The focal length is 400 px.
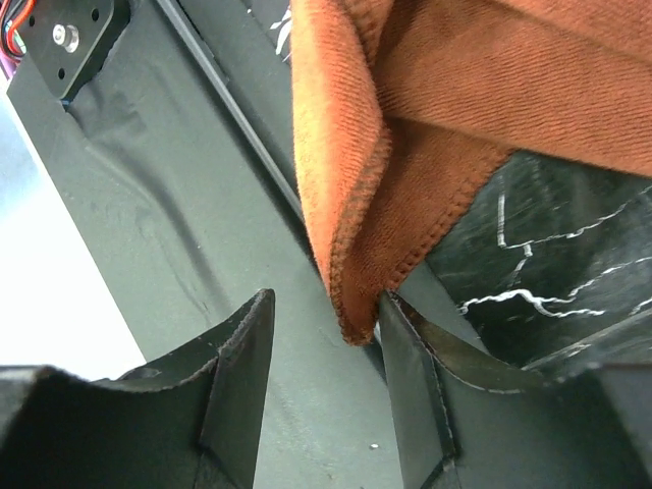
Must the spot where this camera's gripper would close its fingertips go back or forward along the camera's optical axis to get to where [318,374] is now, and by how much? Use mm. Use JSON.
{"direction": "forward", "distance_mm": 24}

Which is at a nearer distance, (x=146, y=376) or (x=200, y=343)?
(x=146, y=376)

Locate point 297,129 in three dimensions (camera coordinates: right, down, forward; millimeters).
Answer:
(-11, -39, 131)

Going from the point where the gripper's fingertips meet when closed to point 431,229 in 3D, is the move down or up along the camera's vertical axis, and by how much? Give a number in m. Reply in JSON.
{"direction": "up", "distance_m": 0.026}

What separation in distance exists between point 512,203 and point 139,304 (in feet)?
0.631

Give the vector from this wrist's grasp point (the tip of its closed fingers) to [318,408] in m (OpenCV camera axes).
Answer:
(-0.003, 0.050, 0.025)

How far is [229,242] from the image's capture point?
18.8 cm

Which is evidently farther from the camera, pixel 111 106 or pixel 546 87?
pixel 111 106

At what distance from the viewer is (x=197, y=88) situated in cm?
19.0

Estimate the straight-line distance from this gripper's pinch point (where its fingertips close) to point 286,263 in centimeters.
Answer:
3.4

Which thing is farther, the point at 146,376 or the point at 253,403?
the point at 253,403

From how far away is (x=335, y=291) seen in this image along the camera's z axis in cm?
13.1

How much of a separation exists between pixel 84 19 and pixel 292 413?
8.97 inches

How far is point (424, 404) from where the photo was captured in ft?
0.268

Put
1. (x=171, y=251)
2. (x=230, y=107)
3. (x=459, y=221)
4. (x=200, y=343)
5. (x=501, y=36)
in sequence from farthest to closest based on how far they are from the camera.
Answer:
(x=171, y=251)
(x=230, y=107)
(x=459, y=221)
(x=501, y=36)
(x=200, y=343)

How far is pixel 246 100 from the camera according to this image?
17.9 centimetres

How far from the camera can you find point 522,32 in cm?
11.5

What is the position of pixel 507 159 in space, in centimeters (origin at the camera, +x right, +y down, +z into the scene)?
(6.0, -3.0, 13.4)

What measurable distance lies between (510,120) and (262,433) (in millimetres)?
167

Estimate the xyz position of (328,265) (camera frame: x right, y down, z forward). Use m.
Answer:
(0.000, 0.005, 0.127)

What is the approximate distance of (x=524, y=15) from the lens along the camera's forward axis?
0.113 m

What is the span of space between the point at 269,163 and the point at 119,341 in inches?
5.62

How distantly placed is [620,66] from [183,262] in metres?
0.187

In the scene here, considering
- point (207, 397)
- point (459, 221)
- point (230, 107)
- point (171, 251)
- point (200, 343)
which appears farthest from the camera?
point (171, 251)

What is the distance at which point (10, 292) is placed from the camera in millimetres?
282

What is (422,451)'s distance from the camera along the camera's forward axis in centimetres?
8.4

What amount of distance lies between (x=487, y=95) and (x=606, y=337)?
0.085 metres
